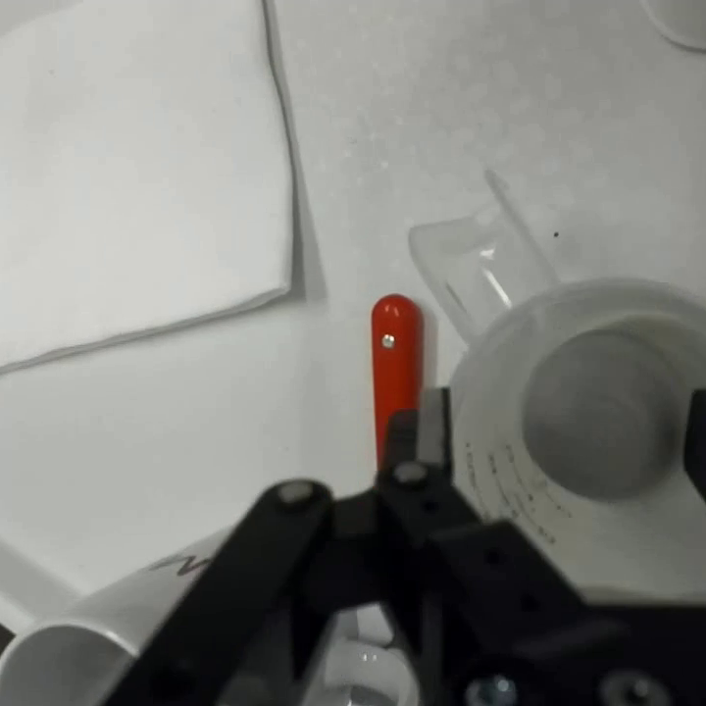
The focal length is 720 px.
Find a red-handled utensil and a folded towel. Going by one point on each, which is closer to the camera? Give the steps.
Red-handled utensil: at (397, 364), depth ≈ 26.1 cm
Folded towel: at (102, 195), depth ≈ 31.3 cm
Depths: 26.1 < 31.3
Closer: red-handled utensil
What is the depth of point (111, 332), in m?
0.314
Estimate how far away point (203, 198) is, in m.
0.293
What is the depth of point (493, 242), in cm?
25.2
